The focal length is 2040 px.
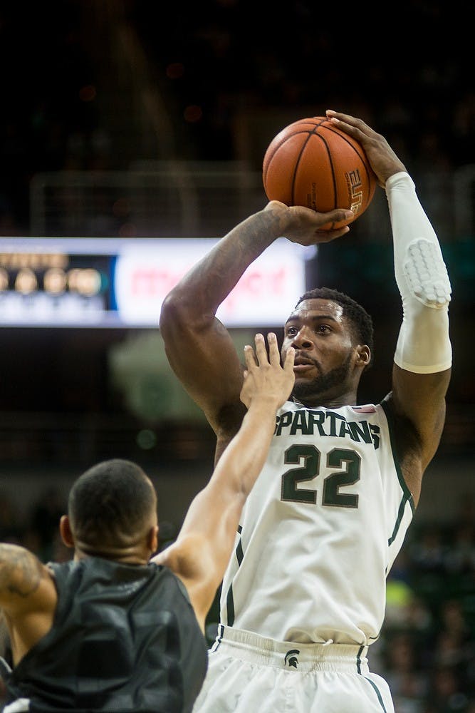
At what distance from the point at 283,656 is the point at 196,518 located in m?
1.42

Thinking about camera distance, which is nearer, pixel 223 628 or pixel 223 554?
pixel 223 554

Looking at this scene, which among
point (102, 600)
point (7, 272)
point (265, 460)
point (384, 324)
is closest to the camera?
point (102, 600)

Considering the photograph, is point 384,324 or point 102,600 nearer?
point 102,600

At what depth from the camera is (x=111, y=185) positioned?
26244mm

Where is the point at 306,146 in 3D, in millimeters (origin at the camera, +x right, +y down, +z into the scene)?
(263, -800, 7759)

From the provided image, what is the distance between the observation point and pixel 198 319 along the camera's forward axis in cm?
709

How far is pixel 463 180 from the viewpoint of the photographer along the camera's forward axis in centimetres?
2623

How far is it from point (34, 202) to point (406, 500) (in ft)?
65.0

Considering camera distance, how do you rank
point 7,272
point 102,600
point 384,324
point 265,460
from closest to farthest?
point 102,600 → point 265,460 → point 7,272 → point 384,324

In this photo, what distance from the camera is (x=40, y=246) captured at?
2473 cm

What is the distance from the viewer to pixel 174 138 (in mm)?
31816

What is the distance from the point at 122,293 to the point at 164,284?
532 mm

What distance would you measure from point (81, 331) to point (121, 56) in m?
4.50

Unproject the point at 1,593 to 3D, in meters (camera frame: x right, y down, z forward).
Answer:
(-0.55, 0.55, 4.71)

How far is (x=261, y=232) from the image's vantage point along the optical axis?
738 centimetres

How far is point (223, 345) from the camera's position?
7187mm

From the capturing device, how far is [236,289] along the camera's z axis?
950 inches

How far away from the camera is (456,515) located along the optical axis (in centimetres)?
2705

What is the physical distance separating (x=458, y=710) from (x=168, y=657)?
13142 millimetres

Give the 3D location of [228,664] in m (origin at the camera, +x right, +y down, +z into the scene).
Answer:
(-0.03, 1.05, 6.92)

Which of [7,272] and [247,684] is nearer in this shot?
[247,684]

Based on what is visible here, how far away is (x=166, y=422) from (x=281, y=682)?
76.3 ft
